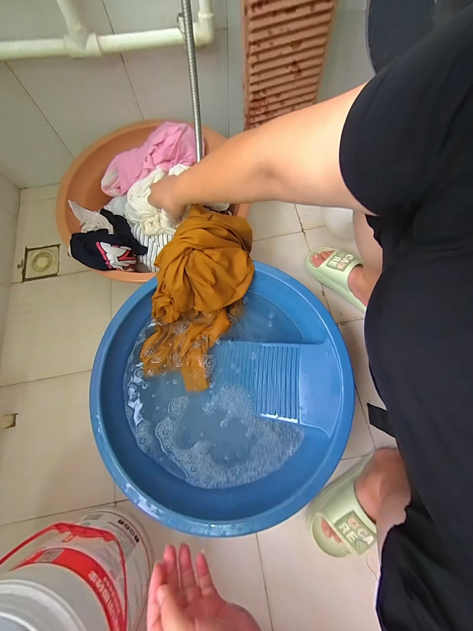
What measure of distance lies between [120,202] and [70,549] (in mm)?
738

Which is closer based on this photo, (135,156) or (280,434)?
(280,434)

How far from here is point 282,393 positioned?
1.544 feet

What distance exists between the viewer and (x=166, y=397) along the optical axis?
1.569 ft

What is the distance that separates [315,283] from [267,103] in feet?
1.583

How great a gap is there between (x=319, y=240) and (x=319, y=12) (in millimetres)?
462

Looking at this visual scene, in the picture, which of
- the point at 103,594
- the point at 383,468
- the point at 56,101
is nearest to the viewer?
the point at 103,594

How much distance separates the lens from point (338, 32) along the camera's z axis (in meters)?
0.510

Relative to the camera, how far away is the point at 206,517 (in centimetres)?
38.4

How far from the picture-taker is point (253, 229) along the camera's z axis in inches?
27.20

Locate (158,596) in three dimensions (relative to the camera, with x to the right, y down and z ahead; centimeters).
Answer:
(-7.9, 28.0, 23.3)

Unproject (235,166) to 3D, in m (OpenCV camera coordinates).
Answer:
(-0.001, -0.195, 0.287)

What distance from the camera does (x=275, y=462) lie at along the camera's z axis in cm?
45.0

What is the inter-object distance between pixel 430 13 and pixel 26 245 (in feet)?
3.589

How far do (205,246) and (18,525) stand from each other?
738 millimetres

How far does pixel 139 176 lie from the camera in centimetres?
56.9

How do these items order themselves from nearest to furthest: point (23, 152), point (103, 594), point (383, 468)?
point (103, 594)
point (383, 468)
point (23, 152)

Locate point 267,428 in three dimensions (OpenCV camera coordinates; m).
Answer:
(0.063, 0.228, 0.467)

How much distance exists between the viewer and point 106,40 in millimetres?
435

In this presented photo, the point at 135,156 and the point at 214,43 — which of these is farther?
the point at 135,156

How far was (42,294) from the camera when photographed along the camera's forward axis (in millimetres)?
646

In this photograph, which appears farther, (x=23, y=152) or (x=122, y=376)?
(x=23, y=152)

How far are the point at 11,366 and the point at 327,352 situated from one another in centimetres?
79.9
